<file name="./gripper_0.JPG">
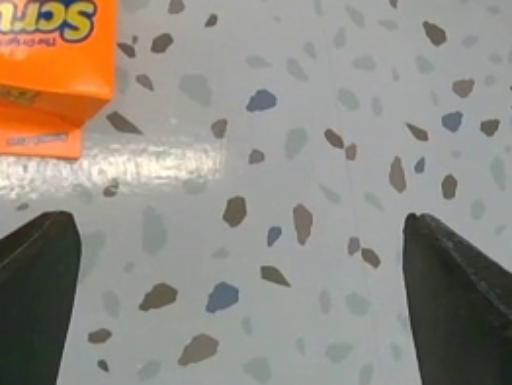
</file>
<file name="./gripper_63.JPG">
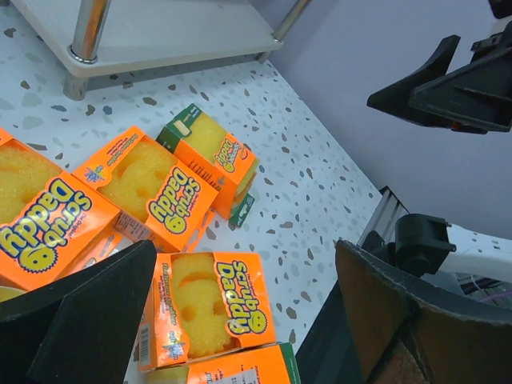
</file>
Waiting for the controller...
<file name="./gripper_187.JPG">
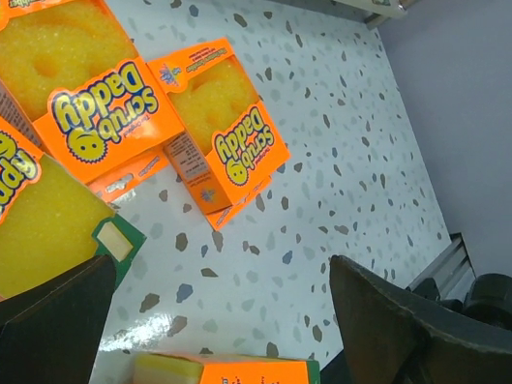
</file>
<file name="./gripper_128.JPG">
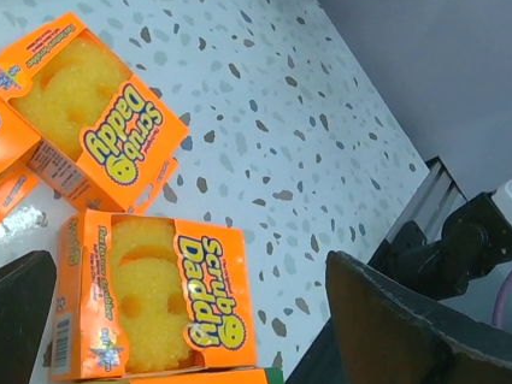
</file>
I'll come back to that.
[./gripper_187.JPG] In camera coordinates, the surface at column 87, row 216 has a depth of 20.2 centimetres.
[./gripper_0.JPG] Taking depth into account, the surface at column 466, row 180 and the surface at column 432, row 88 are 5.9 centimetres apart.
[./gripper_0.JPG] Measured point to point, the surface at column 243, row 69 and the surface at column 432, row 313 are 28.4 centimetres apart.
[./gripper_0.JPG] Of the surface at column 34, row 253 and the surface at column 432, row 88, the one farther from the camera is the surface at column 432, row 88.
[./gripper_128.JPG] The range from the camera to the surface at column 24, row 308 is 11.9 centimetres.
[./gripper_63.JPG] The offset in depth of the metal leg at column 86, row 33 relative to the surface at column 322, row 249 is -20.3 centimetres.
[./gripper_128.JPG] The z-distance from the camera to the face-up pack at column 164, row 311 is 30.8 centimetres.
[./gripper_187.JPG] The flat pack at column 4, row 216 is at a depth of 17.4 centimetres.
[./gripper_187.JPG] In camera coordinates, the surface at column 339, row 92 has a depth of 57.4 centimetres.
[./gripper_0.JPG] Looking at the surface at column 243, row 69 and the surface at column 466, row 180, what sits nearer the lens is the surface at column 243, row 69.
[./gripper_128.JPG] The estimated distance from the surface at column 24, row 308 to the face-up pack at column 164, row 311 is 19.4 centimetres.
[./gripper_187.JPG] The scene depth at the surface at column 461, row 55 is 69.3 centimetres.
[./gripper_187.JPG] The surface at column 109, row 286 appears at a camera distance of 13.9 centimetres.
